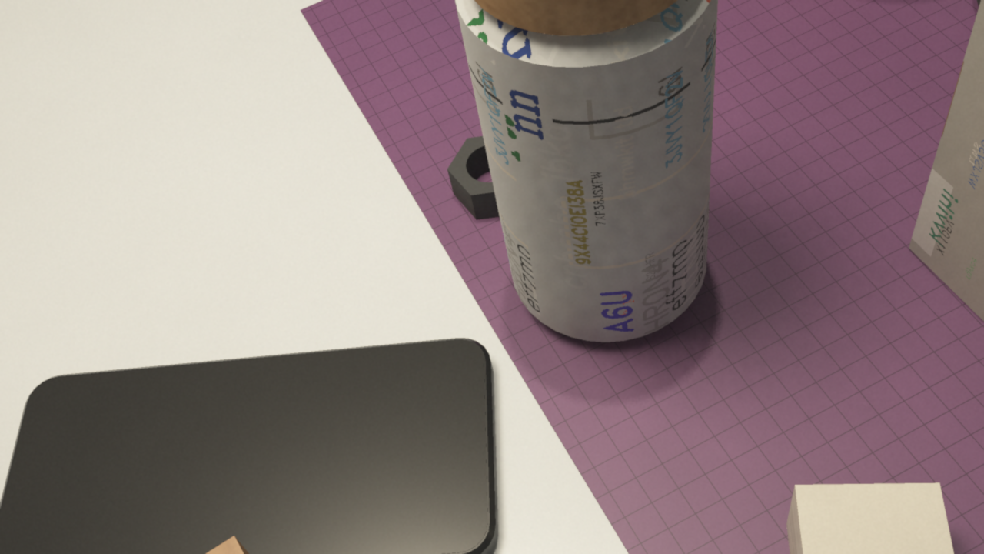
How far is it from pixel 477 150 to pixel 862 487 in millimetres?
170

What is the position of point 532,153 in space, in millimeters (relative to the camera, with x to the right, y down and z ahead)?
(10, -30, 270)

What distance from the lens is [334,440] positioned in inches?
12.78

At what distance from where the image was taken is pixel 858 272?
0.342 meters

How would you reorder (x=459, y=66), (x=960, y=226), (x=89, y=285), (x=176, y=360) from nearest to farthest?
1. (x=960, y=226)
2. (x=176, y=360)
3. (x=89, y=285)
4. (x=459, y=66)

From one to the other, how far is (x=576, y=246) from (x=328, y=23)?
0.644ft

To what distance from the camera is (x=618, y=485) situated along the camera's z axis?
0.313 m

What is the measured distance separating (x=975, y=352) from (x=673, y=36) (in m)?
0.149

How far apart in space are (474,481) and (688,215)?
95mm

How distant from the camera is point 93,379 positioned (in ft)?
1.145

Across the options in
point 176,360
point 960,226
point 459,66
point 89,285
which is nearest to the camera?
point 960,226

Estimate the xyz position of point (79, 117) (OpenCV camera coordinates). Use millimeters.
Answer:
(-162, -63, 433)

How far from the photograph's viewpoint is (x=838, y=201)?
35.9 centimetres

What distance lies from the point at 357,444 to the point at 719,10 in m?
0.218

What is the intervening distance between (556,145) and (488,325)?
0.328ft

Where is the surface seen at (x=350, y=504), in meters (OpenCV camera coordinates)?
(-0.040, 0.064, 0.312)

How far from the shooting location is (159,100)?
1.417ft

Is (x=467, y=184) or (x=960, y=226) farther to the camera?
(x=467, y=184)

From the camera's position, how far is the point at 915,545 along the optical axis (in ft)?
0.873

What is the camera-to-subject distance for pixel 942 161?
30.8 centimetres

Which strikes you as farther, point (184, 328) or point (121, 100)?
point (121, 100)

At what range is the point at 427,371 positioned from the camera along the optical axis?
334mm

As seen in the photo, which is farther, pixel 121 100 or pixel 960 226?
pixel 121 100
